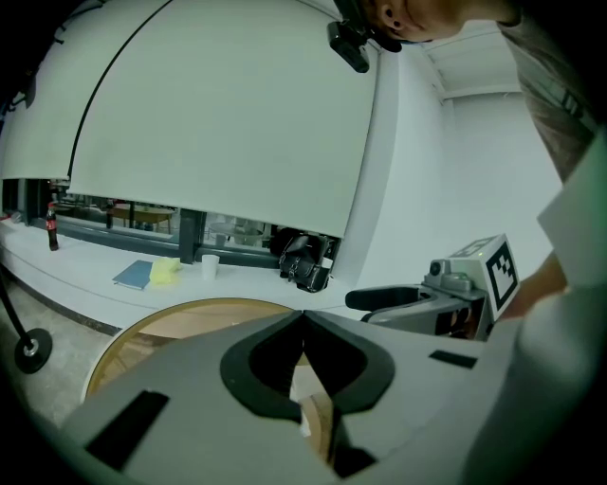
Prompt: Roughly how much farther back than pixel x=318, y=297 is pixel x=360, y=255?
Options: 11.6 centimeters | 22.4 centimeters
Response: 11.6 centimeters

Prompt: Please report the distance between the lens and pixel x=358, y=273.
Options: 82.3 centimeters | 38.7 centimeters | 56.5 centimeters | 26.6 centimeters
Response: 82.3 centimeters

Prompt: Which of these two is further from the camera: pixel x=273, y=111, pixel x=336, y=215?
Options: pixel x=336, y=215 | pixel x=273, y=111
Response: pixel x=336, y=215

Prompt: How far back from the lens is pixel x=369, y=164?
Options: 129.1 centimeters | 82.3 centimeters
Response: 82.3 centimeters

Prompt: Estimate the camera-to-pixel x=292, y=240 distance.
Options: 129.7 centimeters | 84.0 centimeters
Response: 84.0 centimeters

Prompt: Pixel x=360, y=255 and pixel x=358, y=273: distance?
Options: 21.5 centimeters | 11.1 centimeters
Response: 11.1 centimeters

